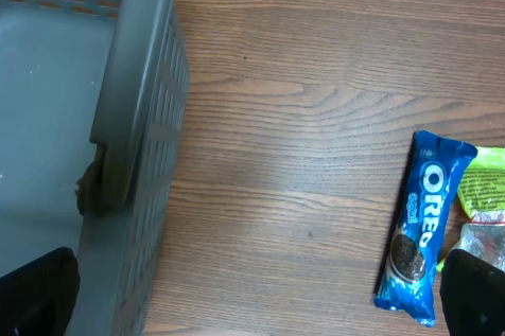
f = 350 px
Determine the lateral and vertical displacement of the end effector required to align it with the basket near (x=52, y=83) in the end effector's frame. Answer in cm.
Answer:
Left: 21.7 cm, down: 2.9 cm
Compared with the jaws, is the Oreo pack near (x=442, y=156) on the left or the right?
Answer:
Right
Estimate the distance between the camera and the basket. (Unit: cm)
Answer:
About 36.7 cm
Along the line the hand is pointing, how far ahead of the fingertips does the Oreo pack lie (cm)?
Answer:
About 24.8 cm
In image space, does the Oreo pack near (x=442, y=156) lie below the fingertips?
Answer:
No
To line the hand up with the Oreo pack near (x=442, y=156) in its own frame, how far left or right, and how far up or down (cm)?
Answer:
Right: 19.7 cm, down: 9.5 cm
